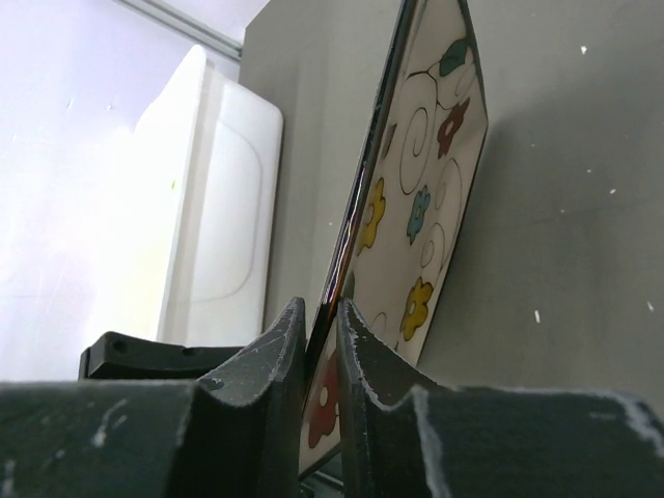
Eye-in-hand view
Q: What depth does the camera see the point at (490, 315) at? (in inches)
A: Approx. 11.5 inches
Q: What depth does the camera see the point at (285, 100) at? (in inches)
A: Approx. 24.2 inches
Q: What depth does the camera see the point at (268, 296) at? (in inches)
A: Approx. 21.1 inches
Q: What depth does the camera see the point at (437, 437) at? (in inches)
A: Approx. 1.2 inches
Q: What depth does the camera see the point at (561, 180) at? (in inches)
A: Approx. 10.7 inches
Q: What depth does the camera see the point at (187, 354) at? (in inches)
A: Approx. 8.2 inches
